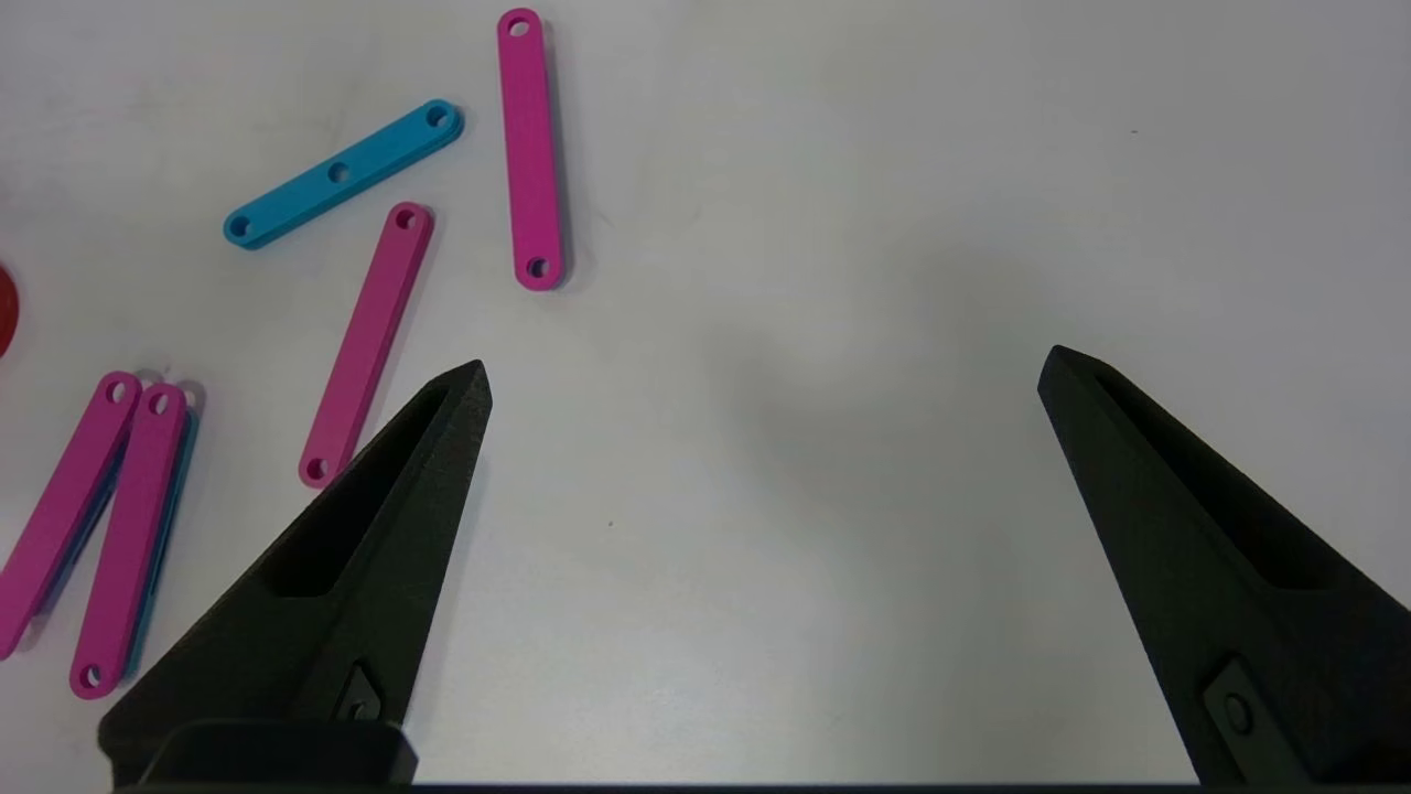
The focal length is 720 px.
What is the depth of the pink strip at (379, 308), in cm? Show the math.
True size ~ 12.9 cm
Opposite edges: (315, 488), (416, 204)
Size in pixels = sqrt((416 - 315)**2 + (488 - 204)**2) = 301 px
Depth = focal length * true size / size in pixels = 720 * 12.9 / 301 = 30.9 cm
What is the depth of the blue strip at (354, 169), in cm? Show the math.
True size ~ 12.0 cm
Opposite edges: (229, 239), (458, 111)
Size in pixels = sqrt((458 - 229)**2 + (239 - 111)**2) = 262 px
Depth = focal length * true size / size in pixels = 720 * 12.0 / 262 = 33.0 cm
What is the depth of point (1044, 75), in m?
0.298
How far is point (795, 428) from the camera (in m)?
0.284
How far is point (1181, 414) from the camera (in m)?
0.270
